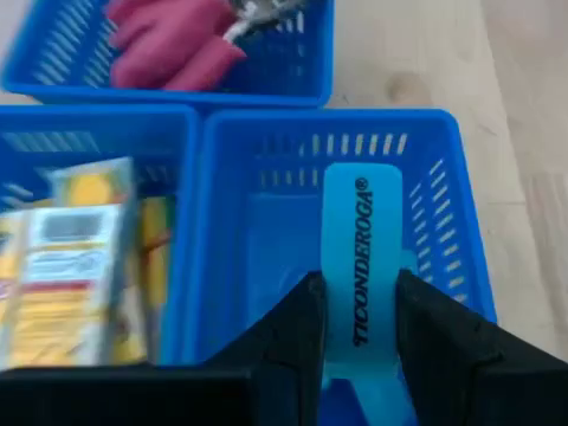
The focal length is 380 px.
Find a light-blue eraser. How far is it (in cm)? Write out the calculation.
Pixel: (360, 249)
Endpoints: (361, 163), (361, 375)
Size in the image = 375 - 163 = 212 px
True size: about 5.4 cm
Depth = focal length * true size / size in the image = 380 * 5.4 / 212 = 9.7 cm
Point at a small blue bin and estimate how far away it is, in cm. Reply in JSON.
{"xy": [60, 59], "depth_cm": 19.7}
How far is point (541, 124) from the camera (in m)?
0.24
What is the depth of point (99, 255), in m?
0.15
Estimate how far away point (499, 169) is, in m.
0.23
